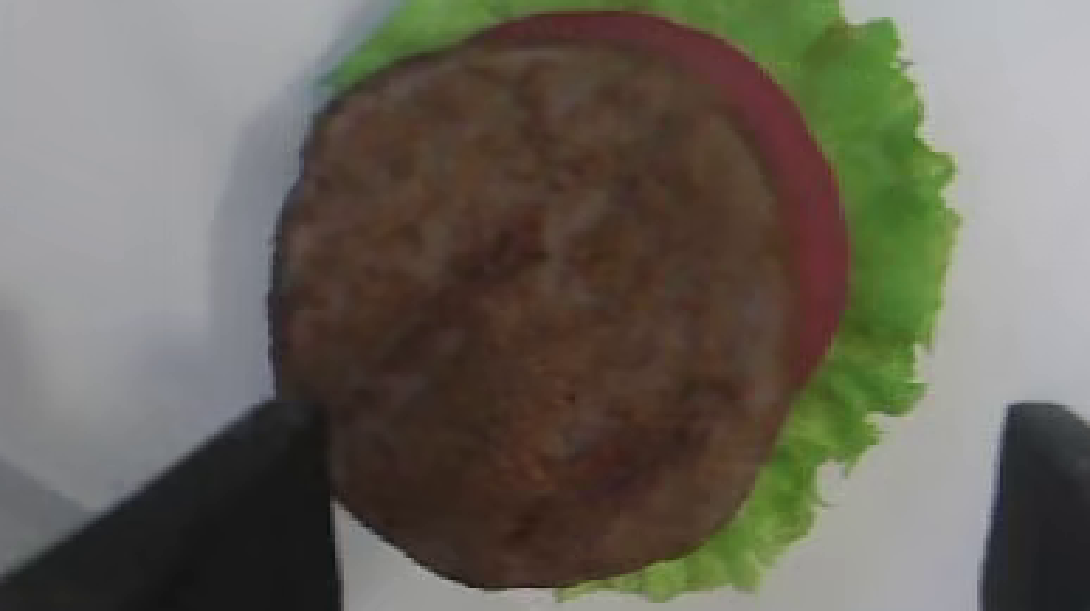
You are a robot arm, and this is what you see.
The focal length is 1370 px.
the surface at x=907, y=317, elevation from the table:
1.0 inches
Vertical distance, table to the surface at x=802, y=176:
1.3 inches
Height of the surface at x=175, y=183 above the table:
0.0 inches
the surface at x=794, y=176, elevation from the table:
1.3 inches
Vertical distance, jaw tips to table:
5.7 inches
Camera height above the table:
10.5 inches
